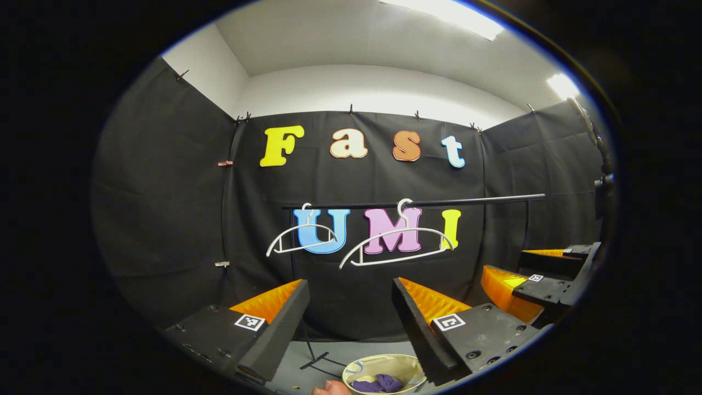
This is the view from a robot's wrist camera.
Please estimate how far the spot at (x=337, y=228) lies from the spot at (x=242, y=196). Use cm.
The actual distance between the spot at (x=337, y=228) and the spot at (x=242, y=196) is close to 64 cm.
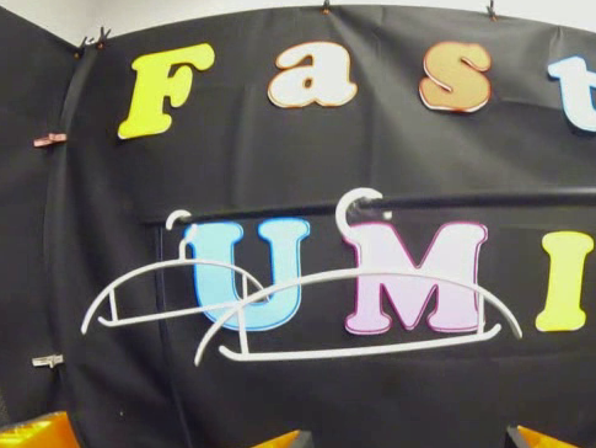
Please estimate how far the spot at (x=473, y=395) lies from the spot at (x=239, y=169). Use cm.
The actual distance between the spot at (x=473, y=395) and the spot at (x=239, y=169) is close to 86 cm.
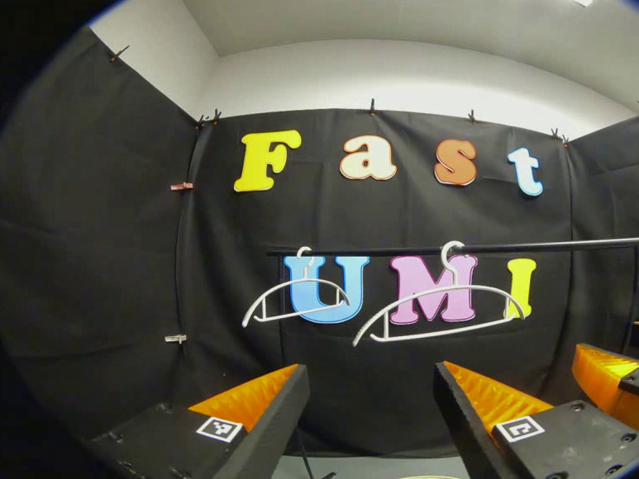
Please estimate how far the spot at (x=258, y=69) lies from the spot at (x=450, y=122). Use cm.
The actual distance between the spot at (x=258, y=69) and the spot at (x=450, y=122) is close to 138 cm.
